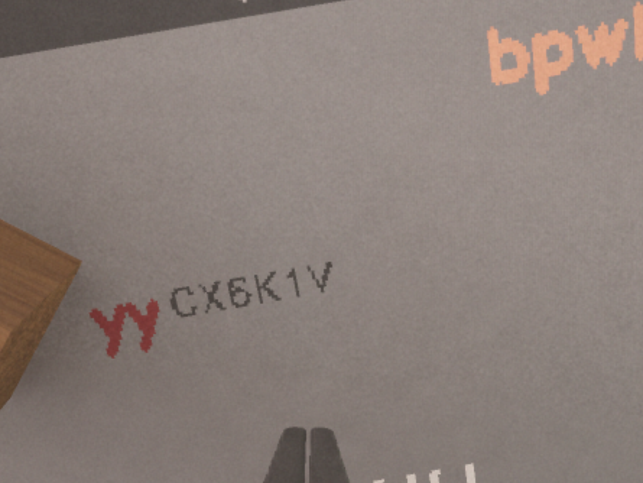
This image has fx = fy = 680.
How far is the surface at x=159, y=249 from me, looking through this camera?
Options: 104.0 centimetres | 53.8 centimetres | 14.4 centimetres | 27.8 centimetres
14.4 centimetres
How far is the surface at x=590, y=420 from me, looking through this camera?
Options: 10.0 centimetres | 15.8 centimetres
15.8 centimetres
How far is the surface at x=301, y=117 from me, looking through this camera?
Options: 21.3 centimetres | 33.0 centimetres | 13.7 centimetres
13.7 centimetres
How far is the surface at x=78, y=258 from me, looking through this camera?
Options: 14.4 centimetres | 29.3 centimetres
14.4 centimetres
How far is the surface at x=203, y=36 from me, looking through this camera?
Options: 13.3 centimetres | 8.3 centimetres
13.3 centimetres
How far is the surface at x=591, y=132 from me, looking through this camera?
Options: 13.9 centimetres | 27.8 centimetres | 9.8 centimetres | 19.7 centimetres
13.9 centimetres
